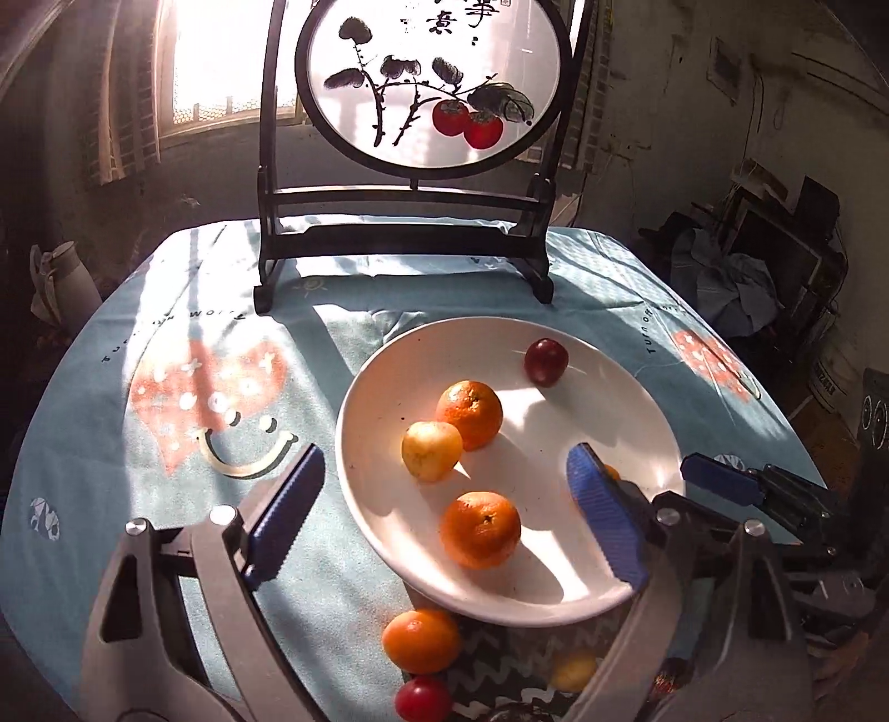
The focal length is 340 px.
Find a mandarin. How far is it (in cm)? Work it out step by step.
Pixel: (470, 407)
Opposite edges: (449, 387), (494, 437)
Size in the image = sqrt((494 - 449)**2 + (437 - 387)**2) = 67 px
Physical size ~ 4.6 cm
Distance from the camera = focal length * physical size / size in the image = 340 * 4.6 / 67 = 23.3 cm
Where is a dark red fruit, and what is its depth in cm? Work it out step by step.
Pixel: (546, 361)
Opposite edges: (530, 380), (559, 343)
Size in the image = sqrt((559 - 530)**2 + (380 - 343)**2) = 47 px
Physical size ~ 4.1 cm
Distance from the camera = focal length * physical size / size in the image = 340 * 4.1 / 47 = 29.7 cm
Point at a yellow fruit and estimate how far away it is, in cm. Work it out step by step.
Pixel: (431, 450)
Opposite edges: (400, 452), (463, 452)
Size in the image = 463 - 400 = 63 px
Physical size ~ 3.8 cm
Distance from the camera = focal length * physical size / size in the image = 340 * 3.8 / 63 = 20.5 cm
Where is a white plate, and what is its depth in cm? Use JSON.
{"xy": [628, 422], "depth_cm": 26.4}
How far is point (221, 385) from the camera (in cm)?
24.0
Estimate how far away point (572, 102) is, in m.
0.310
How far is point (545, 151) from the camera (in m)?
0.374
